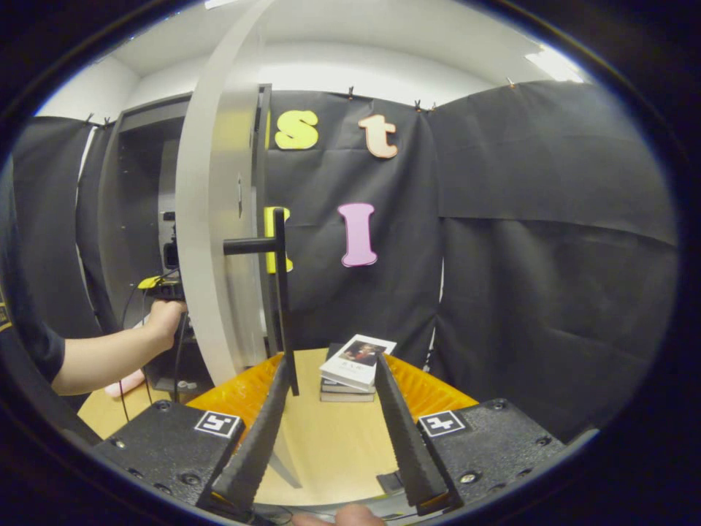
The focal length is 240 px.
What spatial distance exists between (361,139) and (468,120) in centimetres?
55.6

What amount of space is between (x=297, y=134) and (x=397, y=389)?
3.483 feet

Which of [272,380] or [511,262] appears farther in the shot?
[511,262]

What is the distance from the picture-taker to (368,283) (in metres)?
1.020

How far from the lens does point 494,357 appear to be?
818 millimetres

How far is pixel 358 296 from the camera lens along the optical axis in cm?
101.5

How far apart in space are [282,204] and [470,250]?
836mm

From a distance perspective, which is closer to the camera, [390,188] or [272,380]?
[272,380]

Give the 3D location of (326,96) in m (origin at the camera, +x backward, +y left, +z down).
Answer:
(-0.854, 0.088, -0.915)

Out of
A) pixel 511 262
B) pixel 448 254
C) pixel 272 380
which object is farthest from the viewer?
pixel 448 254

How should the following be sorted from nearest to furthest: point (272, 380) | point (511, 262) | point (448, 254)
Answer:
point (272, 380) → point (511, 262) → point (448, 254)

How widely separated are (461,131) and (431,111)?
0.269m

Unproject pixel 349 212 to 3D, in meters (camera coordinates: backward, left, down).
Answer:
(-0.955, 0.002, -0.236)

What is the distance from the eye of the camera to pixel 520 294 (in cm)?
74.1

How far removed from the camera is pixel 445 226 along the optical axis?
3.479 feet

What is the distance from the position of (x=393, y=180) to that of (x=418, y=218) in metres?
0.232

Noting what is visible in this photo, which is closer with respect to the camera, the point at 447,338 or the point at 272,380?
the point at 272,380

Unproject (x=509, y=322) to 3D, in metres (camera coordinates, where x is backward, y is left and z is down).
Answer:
(-0.779, -0.665, 0.269)

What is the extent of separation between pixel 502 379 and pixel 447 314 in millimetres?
479

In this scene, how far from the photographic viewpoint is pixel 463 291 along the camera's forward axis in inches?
39.37

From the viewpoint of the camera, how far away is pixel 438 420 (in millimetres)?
65

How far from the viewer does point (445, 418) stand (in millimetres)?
66

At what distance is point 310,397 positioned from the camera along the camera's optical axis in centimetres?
61.3
